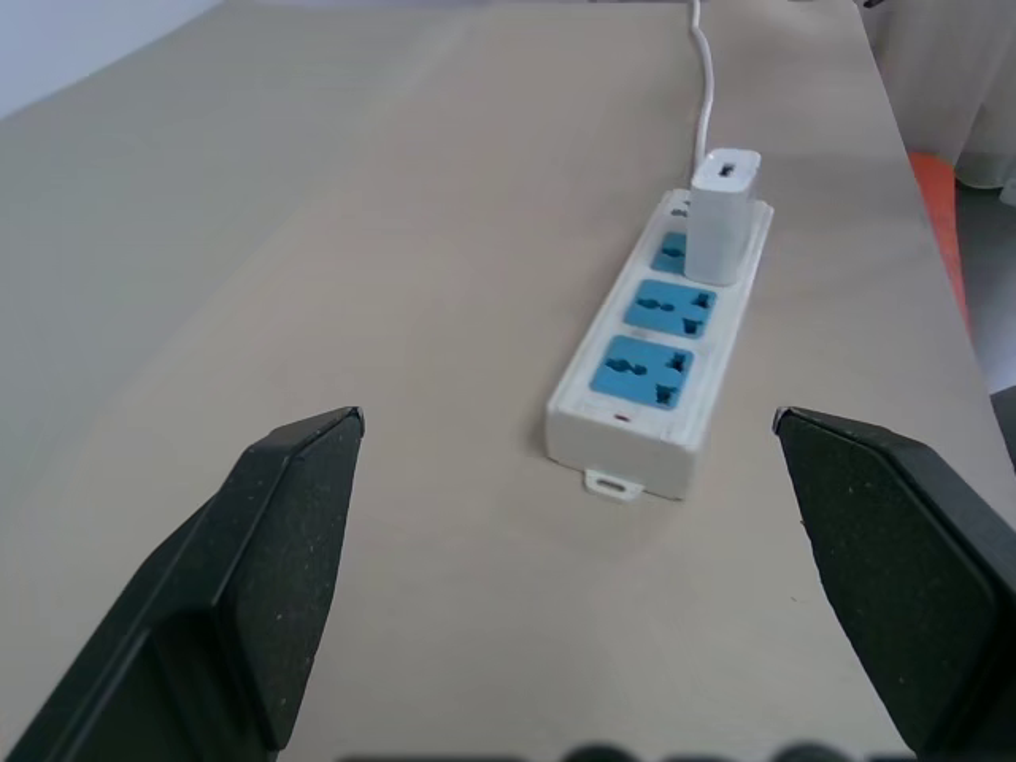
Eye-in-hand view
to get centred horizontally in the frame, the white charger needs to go left.
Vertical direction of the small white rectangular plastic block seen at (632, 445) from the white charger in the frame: down
